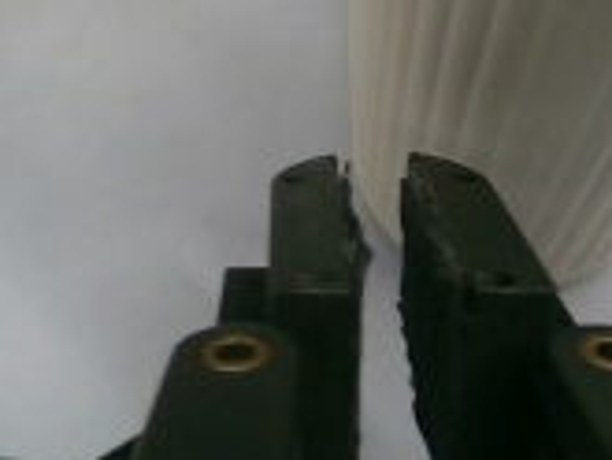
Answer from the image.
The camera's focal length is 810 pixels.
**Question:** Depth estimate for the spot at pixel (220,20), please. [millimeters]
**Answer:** Somewhere near 172 mm.

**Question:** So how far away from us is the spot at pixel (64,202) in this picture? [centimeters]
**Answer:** 15.4 cm from the camera.

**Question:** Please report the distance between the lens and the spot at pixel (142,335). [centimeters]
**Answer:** Close to 14.2 cm.

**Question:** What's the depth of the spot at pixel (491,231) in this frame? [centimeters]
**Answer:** Its depth is about 8.2 cm.

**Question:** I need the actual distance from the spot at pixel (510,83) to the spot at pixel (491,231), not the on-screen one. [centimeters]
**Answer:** About 1.5 cm apart.

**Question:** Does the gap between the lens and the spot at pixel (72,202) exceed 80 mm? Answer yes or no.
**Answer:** yes

